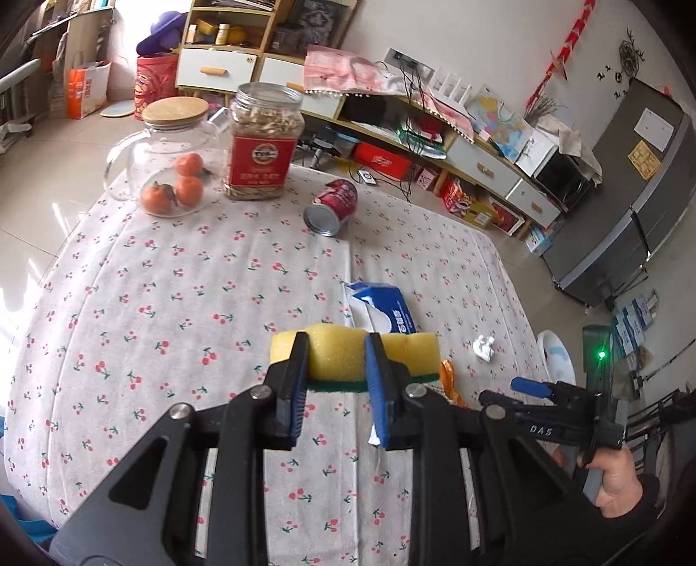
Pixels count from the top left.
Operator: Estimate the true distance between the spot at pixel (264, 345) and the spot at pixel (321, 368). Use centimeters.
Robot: 15.4 cm
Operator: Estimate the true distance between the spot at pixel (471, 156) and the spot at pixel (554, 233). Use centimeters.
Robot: 100.2 cm
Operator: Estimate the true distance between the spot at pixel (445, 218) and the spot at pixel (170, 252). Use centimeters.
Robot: 50.2 cm
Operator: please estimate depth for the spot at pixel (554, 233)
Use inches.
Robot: 56.5 in
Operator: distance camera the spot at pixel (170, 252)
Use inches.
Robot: 10.2 in
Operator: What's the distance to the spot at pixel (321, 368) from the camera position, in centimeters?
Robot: 10.1 cm
